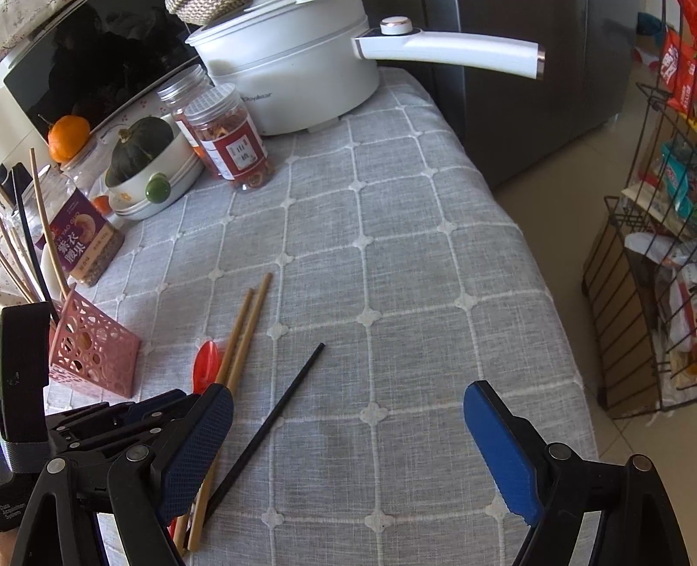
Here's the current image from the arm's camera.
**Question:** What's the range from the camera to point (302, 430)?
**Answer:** Roughly 202mm.

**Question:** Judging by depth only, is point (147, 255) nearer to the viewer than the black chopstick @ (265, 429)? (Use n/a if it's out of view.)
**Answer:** Nope.

